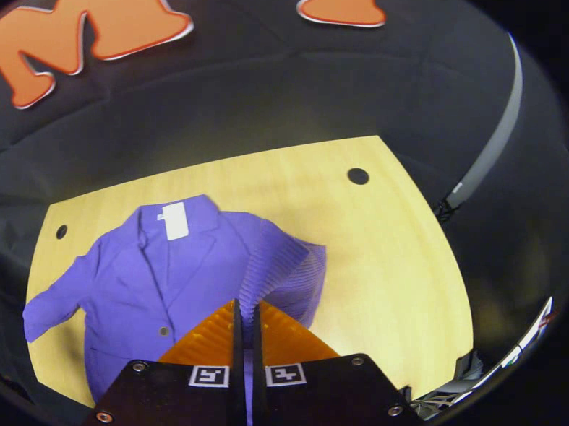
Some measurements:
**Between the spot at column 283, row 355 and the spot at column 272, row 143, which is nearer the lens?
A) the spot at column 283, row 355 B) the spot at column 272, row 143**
A

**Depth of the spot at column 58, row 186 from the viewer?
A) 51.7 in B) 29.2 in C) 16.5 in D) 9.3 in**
C

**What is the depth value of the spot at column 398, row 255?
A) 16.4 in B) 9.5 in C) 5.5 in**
A

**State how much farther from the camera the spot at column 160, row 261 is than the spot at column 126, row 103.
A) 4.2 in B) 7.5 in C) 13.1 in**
A

